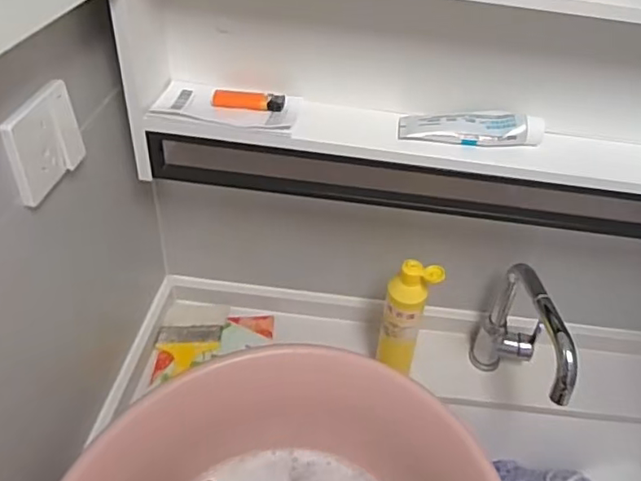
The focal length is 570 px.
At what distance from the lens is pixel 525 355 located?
855 mm

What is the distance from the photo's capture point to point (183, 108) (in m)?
0.644

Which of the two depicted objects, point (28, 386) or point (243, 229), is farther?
point (243, 229)

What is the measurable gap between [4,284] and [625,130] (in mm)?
727

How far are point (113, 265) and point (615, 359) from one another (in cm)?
80.1

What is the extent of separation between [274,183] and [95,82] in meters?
0.244

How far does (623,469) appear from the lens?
880 mm

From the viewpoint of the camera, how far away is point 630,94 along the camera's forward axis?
681 mm

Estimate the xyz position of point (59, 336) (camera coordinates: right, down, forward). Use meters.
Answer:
(-0.281, 0.097, 0.682)

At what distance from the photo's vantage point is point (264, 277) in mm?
988

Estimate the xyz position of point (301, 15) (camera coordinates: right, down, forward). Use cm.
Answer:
(-2.0, -25.7, 61.7)

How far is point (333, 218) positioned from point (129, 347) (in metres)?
0.358

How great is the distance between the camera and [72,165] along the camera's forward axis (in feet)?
1.895

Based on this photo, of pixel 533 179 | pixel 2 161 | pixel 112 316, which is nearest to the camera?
pixel 2 161

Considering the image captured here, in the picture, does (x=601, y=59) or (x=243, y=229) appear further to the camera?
(x=243, y=229)

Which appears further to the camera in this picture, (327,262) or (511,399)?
(327,262)

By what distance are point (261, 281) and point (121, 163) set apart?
0.349m

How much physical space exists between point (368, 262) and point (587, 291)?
1.384ft

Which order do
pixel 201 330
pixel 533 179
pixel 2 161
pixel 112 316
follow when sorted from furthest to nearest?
pixel 201 330
pixel 112 316
pixel 533 179
pixel 2 161

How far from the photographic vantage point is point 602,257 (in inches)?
39.10

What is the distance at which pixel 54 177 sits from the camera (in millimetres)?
556

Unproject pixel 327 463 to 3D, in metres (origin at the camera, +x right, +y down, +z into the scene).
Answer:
(0.015, 0.263, 0.742)

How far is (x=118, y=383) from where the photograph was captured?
83.3 centimetres
